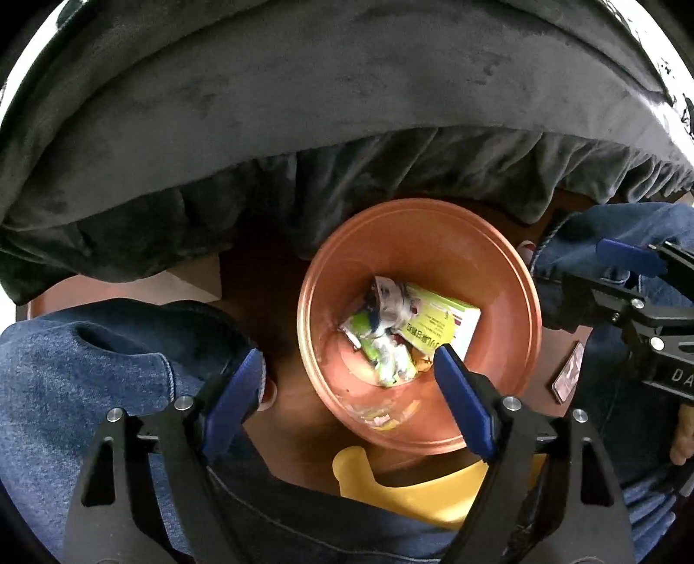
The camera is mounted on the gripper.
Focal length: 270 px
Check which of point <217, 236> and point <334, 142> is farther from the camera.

The more distant is point <217, 236>.

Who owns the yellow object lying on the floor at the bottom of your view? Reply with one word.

Unknown

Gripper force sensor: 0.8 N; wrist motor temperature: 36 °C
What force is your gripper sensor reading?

My gripper force sensor reads 0.8 N.

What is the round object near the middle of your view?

A copper-brown plastic bin

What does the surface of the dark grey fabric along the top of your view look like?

It looks soft and plush, with gathered folds along its lower edge.

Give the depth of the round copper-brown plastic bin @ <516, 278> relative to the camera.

The round copper-brown plastic bin @ <516, 278> sits about 239 mm away.

